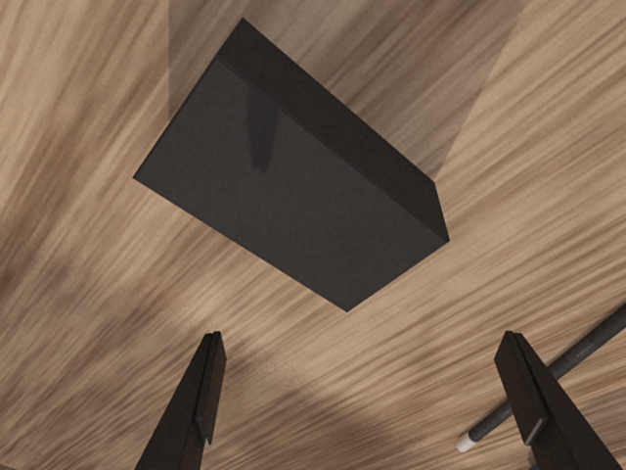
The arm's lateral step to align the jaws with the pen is 10.4 centimetres right.
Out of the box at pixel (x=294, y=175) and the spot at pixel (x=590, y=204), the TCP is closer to the box.
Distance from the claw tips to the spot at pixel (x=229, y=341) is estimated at 11.8 centimetres.
